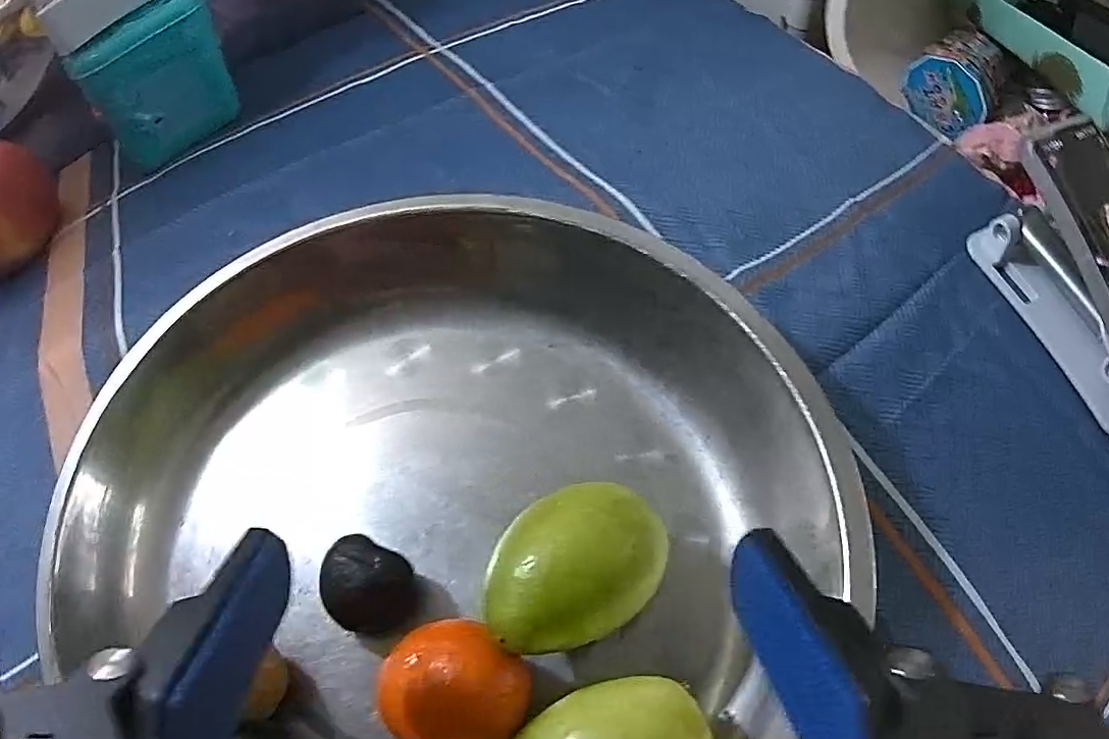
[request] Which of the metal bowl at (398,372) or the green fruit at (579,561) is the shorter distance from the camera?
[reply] the green fruit
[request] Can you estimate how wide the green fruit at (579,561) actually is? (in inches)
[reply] ~1.8 in
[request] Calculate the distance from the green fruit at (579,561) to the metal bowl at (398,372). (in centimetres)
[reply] ~10.0 cm
